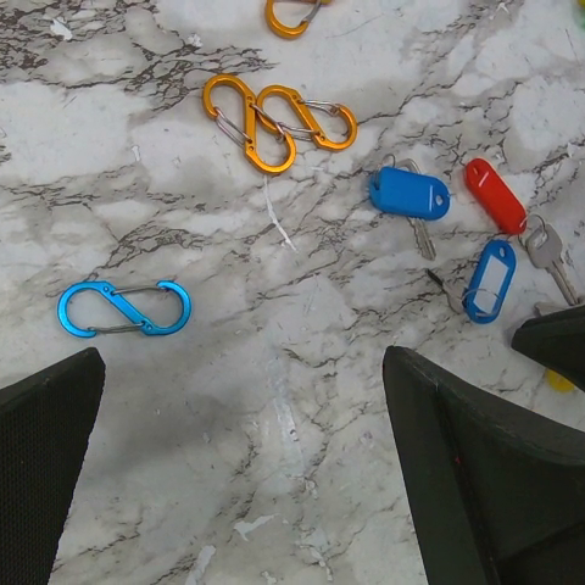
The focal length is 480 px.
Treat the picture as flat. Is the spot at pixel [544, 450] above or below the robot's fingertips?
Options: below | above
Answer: below
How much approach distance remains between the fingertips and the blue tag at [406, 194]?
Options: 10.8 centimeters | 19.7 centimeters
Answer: 10.8 centimeters
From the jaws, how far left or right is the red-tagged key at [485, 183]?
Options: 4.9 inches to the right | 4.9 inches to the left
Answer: 4.9 inches to the right
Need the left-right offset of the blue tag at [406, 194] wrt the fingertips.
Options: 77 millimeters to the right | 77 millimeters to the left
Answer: 77 millimeters to the right
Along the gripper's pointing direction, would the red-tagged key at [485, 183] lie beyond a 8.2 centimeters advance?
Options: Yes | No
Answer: Yes
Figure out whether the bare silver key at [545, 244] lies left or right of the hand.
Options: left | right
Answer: right
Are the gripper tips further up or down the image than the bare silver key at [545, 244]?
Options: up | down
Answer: down
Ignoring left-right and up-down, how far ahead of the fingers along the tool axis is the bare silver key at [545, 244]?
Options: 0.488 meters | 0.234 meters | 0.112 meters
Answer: 0.112 meters
